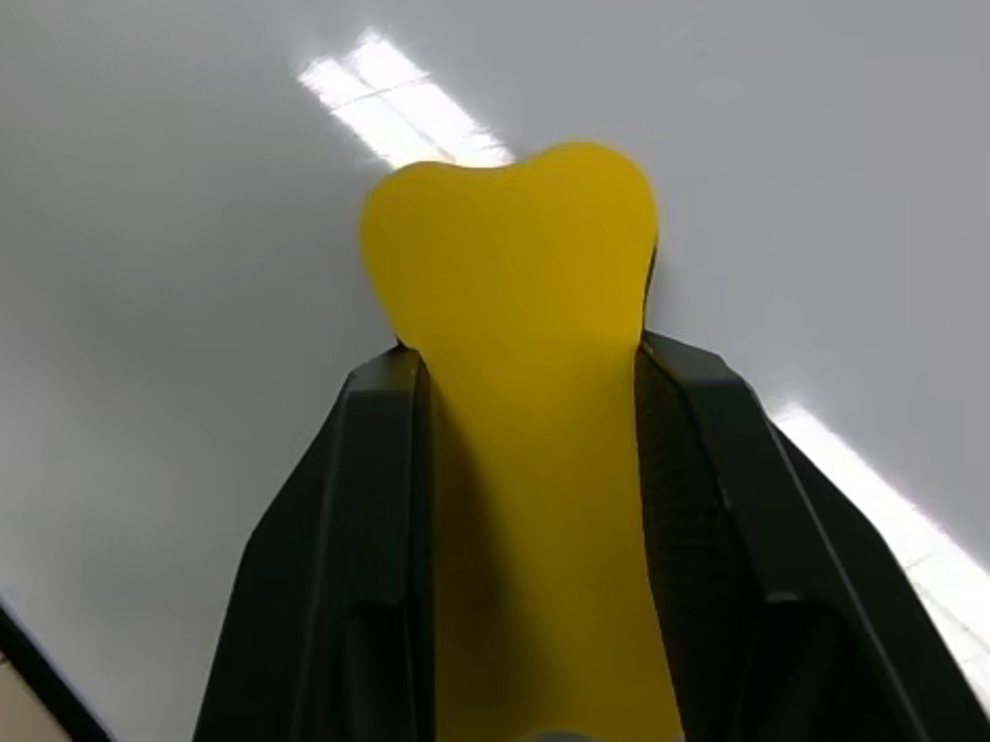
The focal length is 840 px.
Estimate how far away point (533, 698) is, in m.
0.092
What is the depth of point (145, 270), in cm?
12.2
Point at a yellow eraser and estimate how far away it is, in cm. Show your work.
Location: (511, 272)
Edges: (501, 167), (571, 733)
Span in the image = sqrt((571 - 501)**2 + (733 - 167)**2) = 570 px
Physical span ~ 6.4 cm
Distance = focal length * physical span / span in the image = 840 * 6.4 / 570 = 9.4 cm
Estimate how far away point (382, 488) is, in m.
0.070
